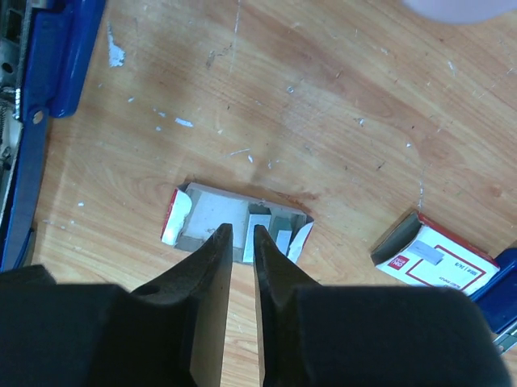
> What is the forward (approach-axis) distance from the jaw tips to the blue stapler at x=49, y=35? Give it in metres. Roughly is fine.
Moving straight along its axis, the tool tip reaches the level of the blue stapler at x=49, y=35 after 0.04 m.
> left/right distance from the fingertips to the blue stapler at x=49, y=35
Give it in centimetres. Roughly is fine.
Lining my fingers up with the blue stapler at x=49, y=35 takes a sideways move of 7 cm to the left.
